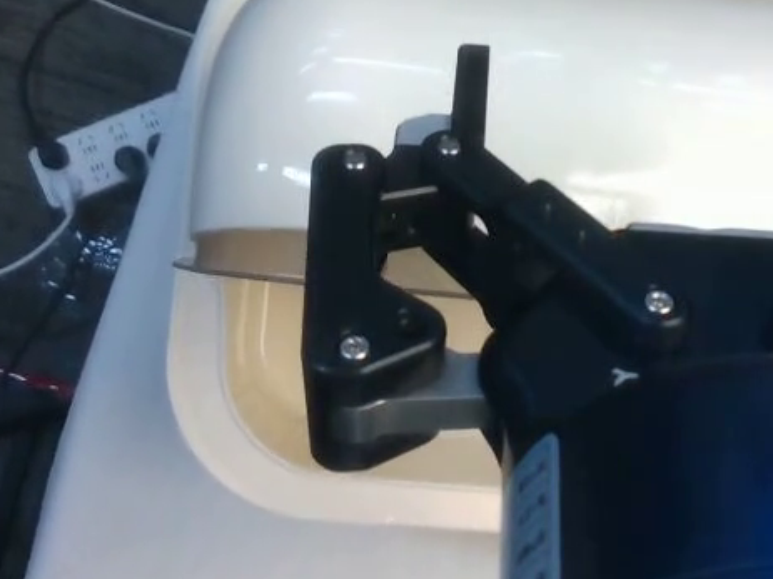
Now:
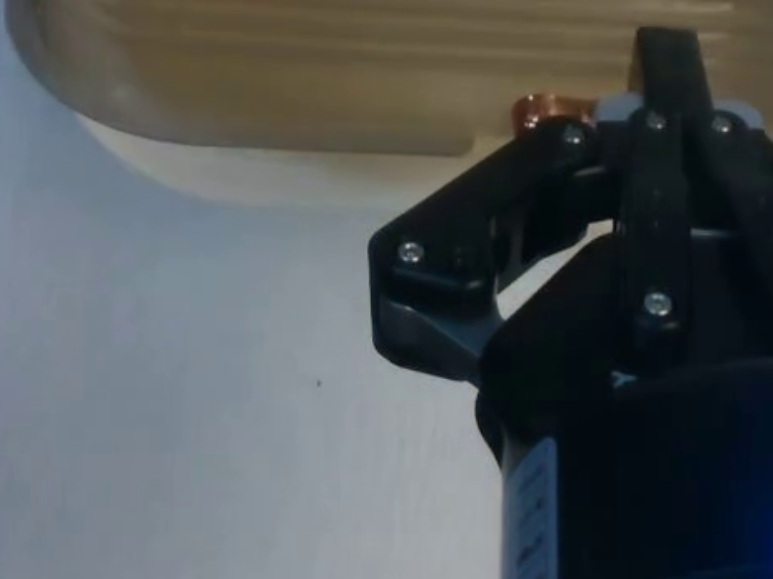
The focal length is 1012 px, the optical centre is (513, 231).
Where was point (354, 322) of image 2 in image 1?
out of view
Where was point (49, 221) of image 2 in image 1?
[117, 530]
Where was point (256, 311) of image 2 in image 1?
out of view
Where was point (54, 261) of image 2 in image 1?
[116, 566]
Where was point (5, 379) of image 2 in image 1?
out of view
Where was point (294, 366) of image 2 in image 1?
out of view
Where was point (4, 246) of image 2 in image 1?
[75, 552]
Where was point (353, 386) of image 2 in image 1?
out of view
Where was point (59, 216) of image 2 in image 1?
[126, 526]
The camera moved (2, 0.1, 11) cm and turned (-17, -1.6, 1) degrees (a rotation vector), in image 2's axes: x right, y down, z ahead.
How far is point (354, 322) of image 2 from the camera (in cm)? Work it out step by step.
Same point in image 1: out of view, so can't triangulate
Depth ≈ 51.6 cm
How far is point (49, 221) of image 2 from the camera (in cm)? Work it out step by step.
Same point in image 1: (117, 530)
Lens distortion: small
Corrected for the turn = (117, 530) rotated by (17, 1.6, -1) degrees = (167, 226)
Parallax in x = 167 − 49 = 118 px
Pixels from centre = 167 − 513 = -346 px
Depth = (focal length × move right − pixels from centre × move ahead) / parallax = (1012 × 2 − (-346) × 11) / 118 = (2024 − (-3806)) / 118 = 5830 / 118 = 49.4 cm
